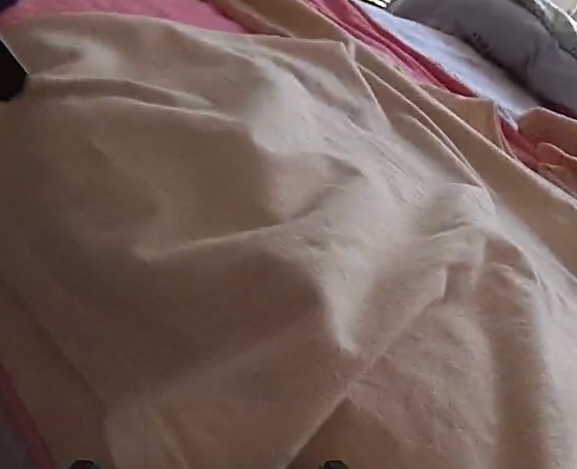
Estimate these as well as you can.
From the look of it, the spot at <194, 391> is 168mm from the camera.
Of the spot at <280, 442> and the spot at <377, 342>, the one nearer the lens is the spot at <280, 442>.
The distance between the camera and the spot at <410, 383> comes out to 185mm.
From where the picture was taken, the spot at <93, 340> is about 185mm away.
